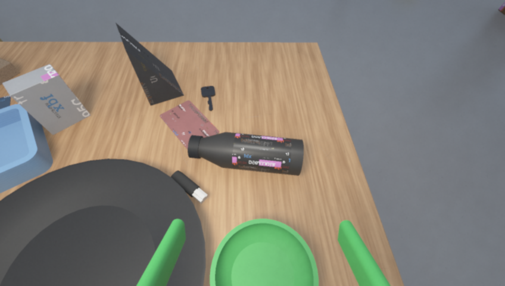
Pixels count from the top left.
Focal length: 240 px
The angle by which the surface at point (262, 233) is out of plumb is 47 degrees.
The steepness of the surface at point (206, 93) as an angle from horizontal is 2 degrees.
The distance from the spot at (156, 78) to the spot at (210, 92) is 87 mm.
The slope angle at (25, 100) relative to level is 90 degrees.
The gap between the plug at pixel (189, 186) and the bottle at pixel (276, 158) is 21 mm.
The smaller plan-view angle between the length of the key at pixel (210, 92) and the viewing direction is 15 degrees.
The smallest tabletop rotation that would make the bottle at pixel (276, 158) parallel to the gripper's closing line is 5 degrees.
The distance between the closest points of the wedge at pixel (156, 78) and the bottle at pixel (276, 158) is 107 mm.
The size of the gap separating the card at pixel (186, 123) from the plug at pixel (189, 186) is 37 mm.
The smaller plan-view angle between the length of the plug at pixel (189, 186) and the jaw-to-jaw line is 37 degrees.
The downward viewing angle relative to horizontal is 55 degrees.
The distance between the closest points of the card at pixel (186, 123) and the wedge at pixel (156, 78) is 14 mm.
